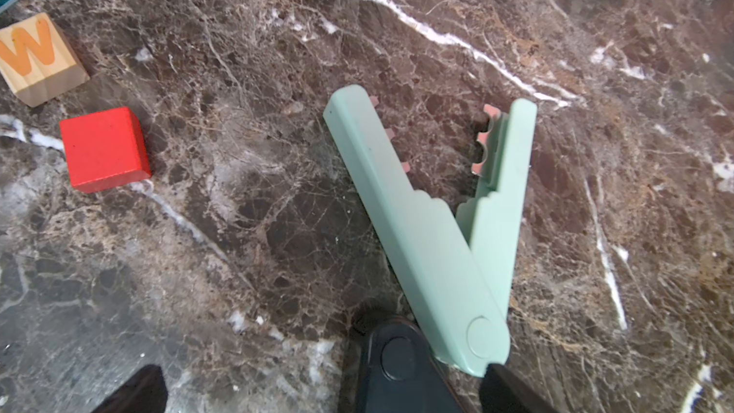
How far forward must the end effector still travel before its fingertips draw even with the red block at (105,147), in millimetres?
Around 79 millimetres forward.
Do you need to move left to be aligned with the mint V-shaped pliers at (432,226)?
Nope
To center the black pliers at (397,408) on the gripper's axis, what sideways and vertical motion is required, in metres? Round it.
Move the gripper 0.03 metres right and 0.05 metres down.
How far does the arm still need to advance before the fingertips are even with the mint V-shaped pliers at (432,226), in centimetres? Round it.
Roughly 7 centimetres.
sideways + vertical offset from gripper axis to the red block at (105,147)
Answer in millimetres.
To center the red block at (105,147) on the tool axis, the gripper moves 97 millimetres left and 39 millimetres up.
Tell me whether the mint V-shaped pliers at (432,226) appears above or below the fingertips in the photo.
In the photo, the mint V-shaped pliers at (432,226) is above the fingertips.
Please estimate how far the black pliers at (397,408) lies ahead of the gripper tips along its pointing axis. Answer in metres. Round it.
Still 0.02 metres.
